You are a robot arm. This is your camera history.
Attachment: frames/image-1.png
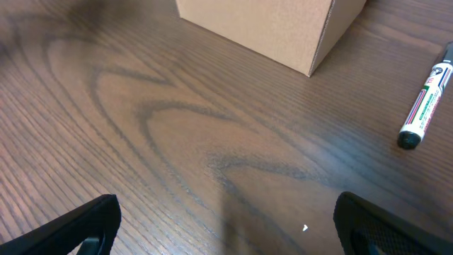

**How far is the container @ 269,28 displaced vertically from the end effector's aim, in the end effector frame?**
0.07m up

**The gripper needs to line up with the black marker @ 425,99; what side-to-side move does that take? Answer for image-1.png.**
0.17m right

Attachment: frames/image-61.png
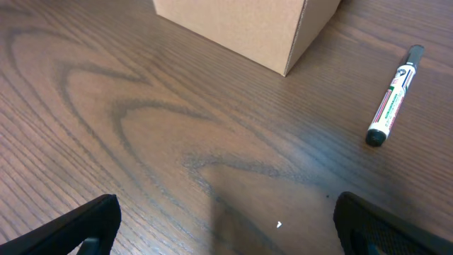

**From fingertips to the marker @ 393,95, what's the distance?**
0.20m

